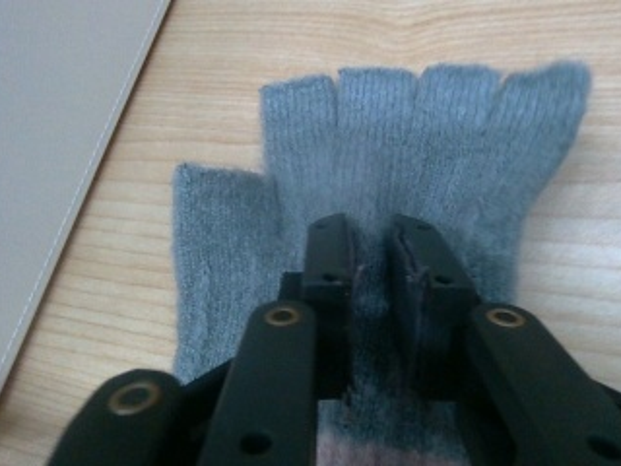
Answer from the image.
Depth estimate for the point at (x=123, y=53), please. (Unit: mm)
164 millimeters

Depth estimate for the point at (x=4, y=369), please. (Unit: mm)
135 millimeters

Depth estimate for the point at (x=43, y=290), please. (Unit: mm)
145 millimeters

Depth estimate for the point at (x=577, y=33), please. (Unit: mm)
128 millimeters

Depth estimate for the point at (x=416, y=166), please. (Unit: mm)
102 millimeters

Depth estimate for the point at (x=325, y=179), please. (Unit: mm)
109 millimeters

